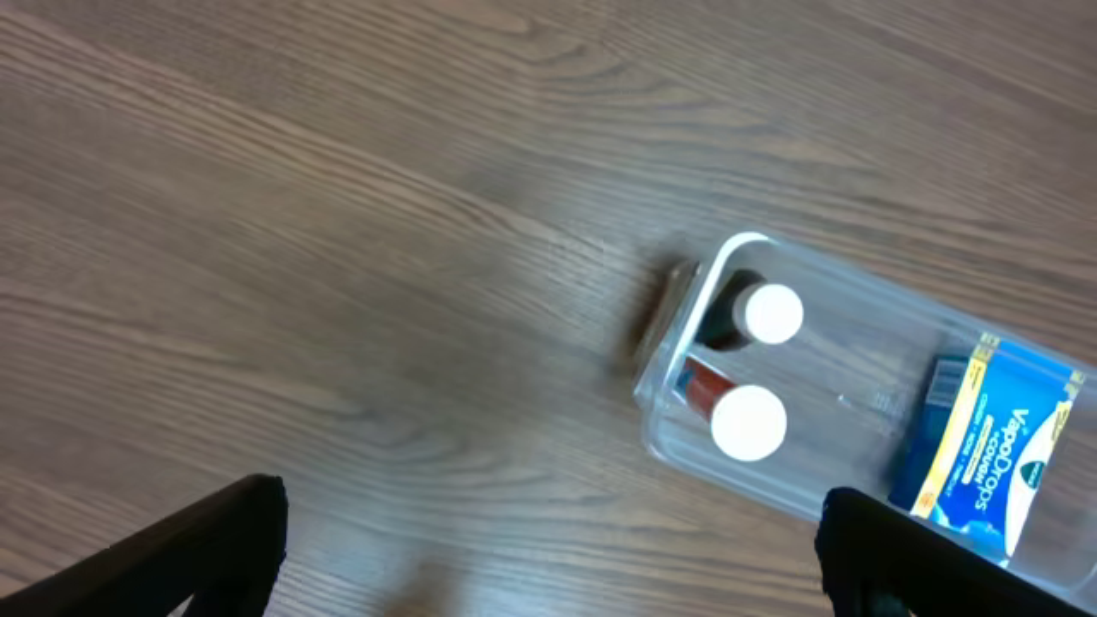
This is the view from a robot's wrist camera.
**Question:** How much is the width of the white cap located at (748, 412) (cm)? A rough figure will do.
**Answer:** Something like 3cm.

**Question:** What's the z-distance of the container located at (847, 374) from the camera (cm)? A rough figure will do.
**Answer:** 40cm from the camera.

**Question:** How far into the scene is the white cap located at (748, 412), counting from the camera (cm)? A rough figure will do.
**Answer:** I'd estimate 25cm.

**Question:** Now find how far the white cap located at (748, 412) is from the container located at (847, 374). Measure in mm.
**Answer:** 194mm

